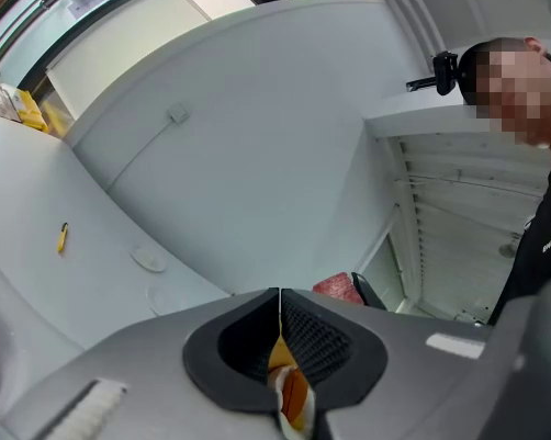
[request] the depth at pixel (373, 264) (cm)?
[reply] 215.7cm
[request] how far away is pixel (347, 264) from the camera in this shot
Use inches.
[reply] 60.0in
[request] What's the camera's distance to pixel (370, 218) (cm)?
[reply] 151.1cm
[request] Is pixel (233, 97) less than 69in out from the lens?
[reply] yes
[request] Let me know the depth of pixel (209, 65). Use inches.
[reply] 24.2in
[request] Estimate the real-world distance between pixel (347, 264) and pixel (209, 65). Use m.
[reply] 1.862m
